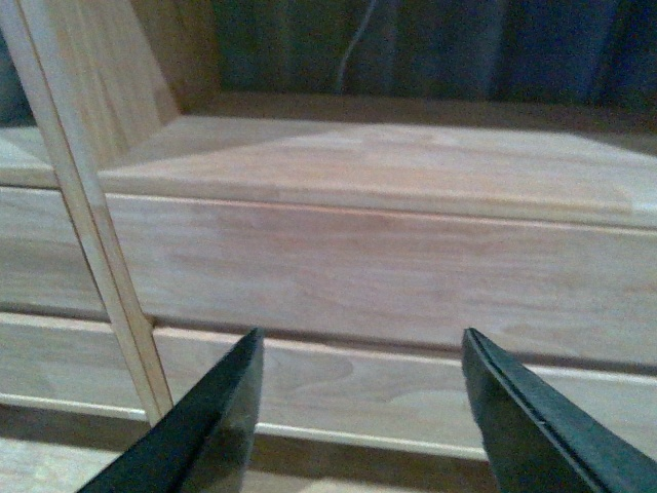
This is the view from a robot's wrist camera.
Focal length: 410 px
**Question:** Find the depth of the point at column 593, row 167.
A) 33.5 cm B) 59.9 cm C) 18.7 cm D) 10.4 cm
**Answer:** A

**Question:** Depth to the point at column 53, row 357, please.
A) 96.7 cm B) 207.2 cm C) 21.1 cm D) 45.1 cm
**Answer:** D

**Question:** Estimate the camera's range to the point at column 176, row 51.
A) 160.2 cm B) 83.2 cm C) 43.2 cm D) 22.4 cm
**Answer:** C

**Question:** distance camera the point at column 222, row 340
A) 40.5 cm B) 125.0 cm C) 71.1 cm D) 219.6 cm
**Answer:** A

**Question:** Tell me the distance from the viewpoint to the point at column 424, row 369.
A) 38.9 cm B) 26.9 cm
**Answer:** A

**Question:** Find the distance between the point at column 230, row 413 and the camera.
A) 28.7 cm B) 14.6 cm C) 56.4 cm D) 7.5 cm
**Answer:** D

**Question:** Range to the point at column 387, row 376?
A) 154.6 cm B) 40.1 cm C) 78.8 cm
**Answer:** B

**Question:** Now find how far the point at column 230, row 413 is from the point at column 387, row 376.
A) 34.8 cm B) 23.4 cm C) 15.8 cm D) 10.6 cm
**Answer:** A

